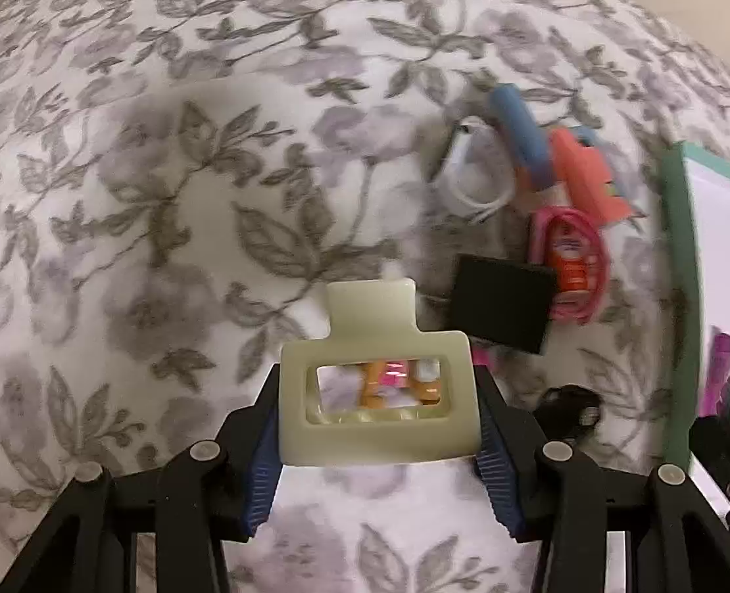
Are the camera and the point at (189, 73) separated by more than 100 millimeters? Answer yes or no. yes
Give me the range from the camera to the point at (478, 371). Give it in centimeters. approximately 10.6 centimeters
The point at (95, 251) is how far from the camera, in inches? approximately 8.3 inches
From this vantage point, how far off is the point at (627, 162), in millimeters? approximately 240 millimeters
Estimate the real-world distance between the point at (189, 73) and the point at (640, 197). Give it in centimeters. approximately 34.3 centimeters
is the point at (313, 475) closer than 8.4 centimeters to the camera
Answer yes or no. no
